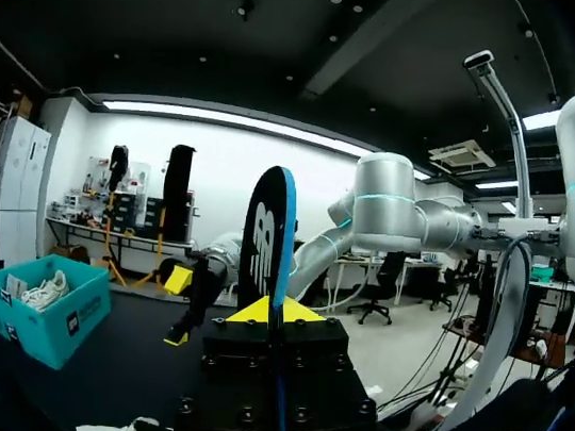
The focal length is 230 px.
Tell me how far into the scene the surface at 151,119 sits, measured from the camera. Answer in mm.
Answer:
2798 millimeters, roughly.
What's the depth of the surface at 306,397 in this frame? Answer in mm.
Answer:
53 millimeters from the camera.
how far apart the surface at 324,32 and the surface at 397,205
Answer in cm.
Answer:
Best guess: 260.3 centimeters.
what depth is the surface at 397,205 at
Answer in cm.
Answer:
35.9 centimeters.
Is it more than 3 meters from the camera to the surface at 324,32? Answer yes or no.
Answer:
no
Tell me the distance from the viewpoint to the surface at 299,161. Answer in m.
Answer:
Approximately 3.533 meters.
